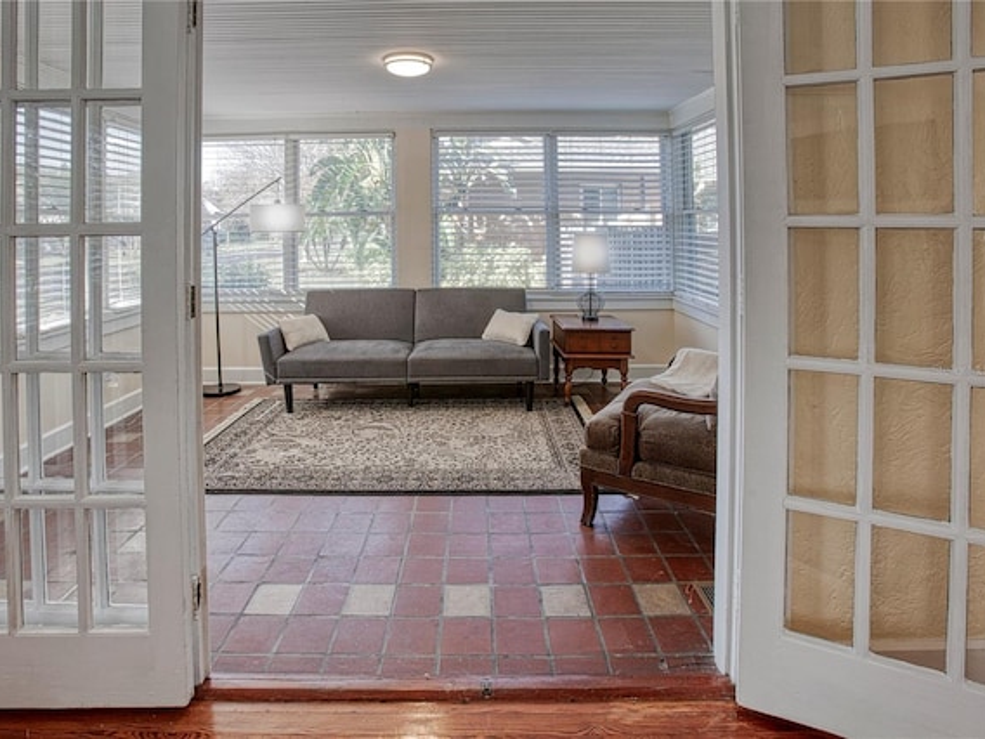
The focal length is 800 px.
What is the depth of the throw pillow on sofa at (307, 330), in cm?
625.0
